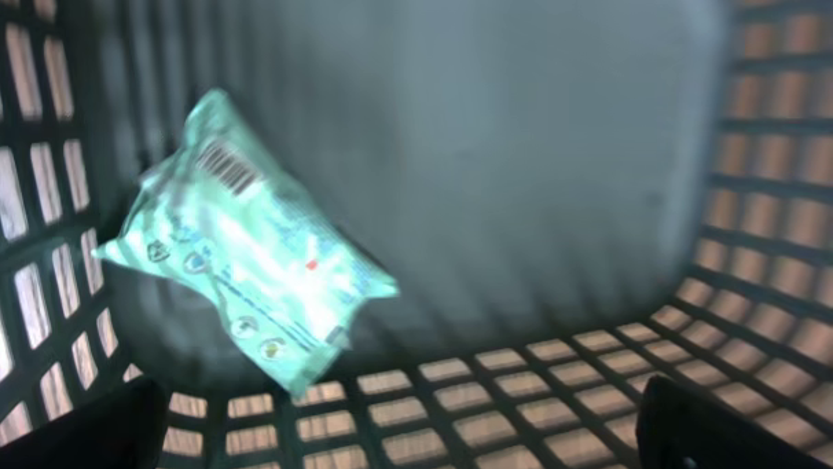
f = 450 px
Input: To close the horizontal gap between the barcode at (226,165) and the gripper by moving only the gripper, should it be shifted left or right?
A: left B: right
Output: A
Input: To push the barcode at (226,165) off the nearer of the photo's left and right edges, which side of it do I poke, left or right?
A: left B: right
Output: B
